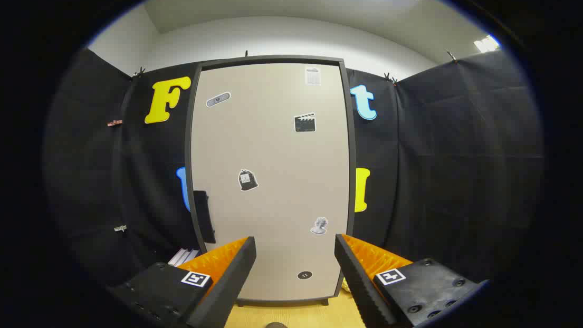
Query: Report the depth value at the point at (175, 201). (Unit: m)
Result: Approximately 0.800 m.
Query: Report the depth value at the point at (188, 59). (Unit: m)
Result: Approximately 0.811 m.
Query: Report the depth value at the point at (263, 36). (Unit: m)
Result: Approximately 0.920 m.
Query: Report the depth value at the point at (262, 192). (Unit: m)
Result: Approximately 0.355 m.
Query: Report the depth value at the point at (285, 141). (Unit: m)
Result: Approximately 0.353 m.
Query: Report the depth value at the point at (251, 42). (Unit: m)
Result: Approximately 0.909 m.
